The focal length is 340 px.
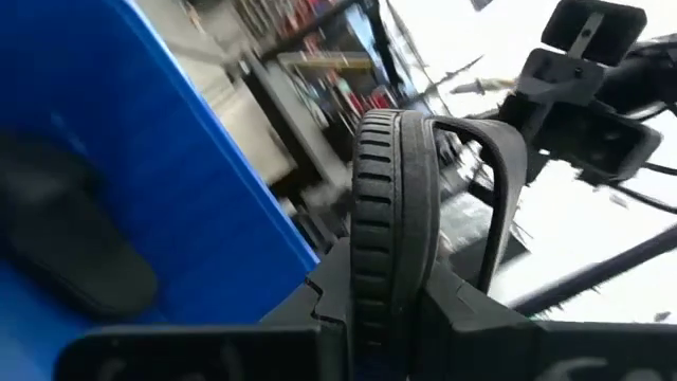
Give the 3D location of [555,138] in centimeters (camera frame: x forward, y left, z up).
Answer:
(29.7, -18.8, 4.9)

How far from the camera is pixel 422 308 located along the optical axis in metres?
0.07

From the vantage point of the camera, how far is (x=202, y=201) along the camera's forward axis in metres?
0.40

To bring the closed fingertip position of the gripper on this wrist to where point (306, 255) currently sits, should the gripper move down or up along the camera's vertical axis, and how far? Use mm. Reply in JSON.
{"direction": "down", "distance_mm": 56}

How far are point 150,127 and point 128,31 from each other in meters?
0.10

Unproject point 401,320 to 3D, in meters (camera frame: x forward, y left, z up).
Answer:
(0.082, -0.014, -0.030)

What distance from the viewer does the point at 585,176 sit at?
0.30 m

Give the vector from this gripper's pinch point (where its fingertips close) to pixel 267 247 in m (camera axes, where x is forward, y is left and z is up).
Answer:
(0.301, 0.099, -0.045)

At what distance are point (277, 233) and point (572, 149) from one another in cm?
31.1

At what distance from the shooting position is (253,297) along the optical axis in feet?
1.39

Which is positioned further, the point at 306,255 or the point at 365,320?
the point at 306,255

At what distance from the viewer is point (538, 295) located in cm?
63.6

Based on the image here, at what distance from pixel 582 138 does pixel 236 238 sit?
1.205ft

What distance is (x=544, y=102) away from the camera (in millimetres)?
271

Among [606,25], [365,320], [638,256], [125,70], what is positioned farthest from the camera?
[638,256]

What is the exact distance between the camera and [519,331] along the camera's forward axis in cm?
4.1

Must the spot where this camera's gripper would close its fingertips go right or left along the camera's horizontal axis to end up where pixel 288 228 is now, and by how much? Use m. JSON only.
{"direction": "left", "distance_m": 0.074}

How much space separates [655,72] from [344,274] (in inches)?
14.86

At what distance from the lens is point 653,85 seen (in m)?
0.30

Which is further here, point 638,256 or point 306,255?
point 638,256

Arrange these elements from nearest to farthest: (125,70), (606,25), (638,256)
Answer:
(606,25) → (125,70) → (638,256)

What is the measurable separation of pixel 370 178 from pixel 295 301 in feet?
0.12

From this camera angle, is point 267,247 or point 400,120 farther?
point 267,247

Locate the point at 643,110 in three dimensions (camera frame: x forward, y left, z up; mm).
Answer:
(310, -277, 76)

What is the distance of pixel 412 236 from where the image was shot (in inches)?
3.11

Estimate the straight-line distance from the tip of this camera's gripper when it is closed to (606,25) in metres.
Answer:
0.29
